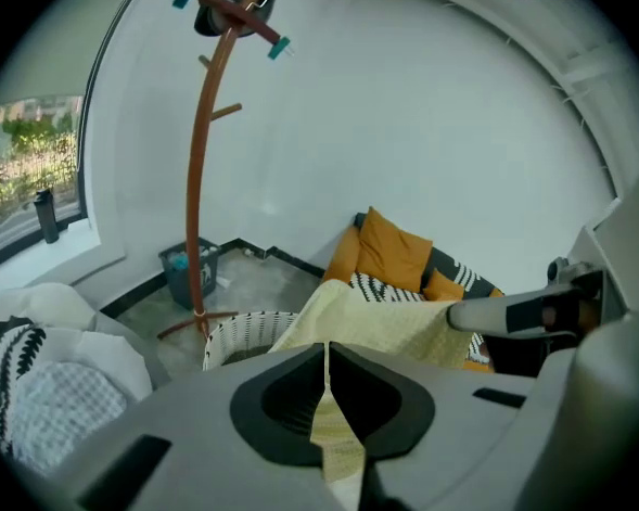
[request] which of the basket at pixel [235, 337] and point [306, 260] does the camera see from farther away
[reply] Point [306, 260].
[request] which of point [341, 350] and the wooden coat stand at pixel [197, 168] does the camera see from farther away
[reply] The wooden coat stand at pixel [197, 168].
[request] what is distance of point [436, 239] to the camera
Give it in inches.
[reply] 39.4 in.
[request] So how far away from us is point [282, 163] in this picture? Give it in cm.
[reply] 103.5 cm.
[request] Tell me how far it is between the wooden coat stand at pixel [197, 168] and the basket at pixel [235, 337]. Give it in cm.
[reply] 41.9 cm.
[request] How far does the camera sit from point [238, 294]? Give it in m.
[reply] 0.893 m.
